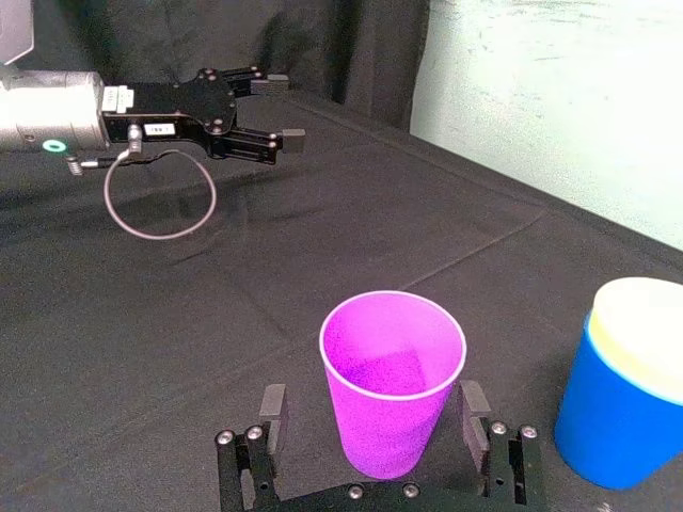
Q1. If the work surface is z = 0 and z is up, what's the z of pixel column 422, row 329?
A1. 6.6 centimeters

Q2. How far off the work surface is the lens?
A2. 21.9 centimeters

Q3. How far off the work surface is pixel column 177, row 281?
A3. 0.0 centimeters

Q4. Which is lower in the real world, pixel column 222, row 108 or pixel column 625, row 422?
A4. pixel column 625, row 422

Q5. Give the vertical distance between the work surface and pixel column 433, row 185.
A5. 0.0 centimeters

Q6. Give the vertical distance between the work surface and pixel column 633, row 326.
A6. 9.5 centimeters

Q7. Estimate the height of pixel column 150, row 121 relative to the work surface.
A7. 11.7 centimeters

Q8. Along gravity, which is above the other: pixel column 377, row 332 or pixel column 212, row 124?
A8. pixel column 212, row 124

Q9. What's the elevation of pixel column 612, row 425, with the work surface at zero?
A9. 5.3 centimeters

